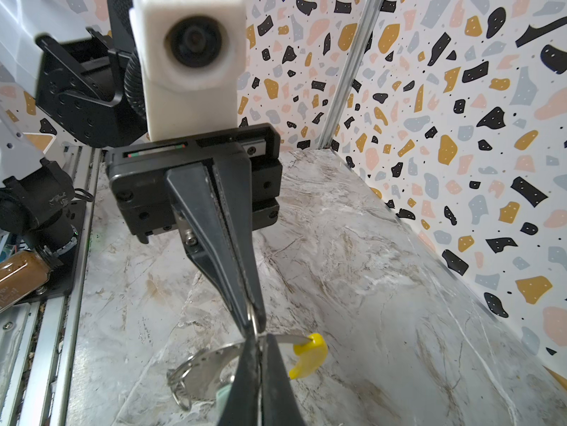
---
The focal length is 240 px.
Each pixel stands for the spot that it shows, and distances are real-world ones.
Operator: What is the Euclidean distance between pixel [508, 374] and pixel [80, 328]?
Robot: The distance is about 68.2cm.
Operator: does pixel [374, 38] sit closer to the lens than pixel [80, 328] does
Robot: No.
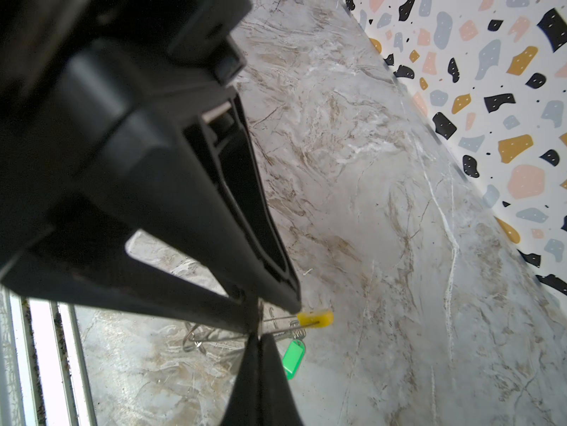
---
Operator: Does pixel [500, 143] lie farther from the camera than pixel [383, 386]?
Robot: Yes.
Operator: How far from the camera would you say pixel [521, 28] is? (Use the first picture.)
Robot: Somewhere near 46.0cm.
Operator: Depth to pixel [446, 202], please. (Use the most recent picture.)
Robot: Pixel [446, 202] sits about 49.8cm away.
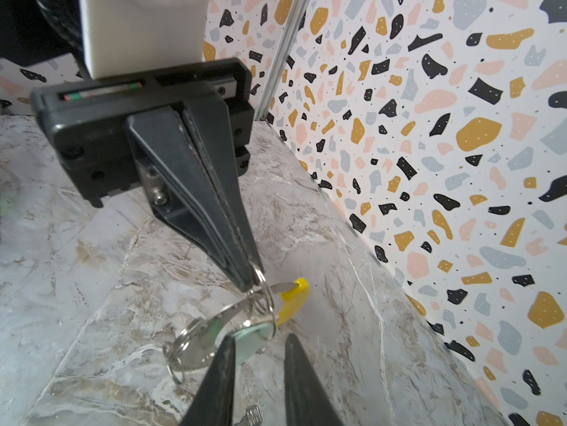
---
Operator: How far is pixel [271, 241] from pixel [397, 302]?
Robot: Around 33.5cm, point to point.
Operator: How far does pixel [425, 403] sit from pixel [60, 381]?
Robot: Approximately 58.3cm.
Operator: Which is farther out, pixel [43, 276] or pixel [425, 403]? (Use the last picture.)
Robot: Probably pixel [425, 403].
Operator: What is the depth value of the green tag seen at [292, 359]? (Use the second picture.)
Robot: 32.7cm or so.
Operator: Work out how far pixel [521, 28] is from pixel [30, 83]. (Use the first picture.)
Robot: They're about 71.0cm apart.
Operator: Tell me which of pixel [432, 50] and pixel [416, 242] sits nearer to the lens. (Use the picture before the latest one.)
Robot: It looks like pixel [416, 242] is nearer.
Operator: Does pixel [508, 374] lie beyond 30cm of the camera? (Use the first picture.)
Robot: Yes.
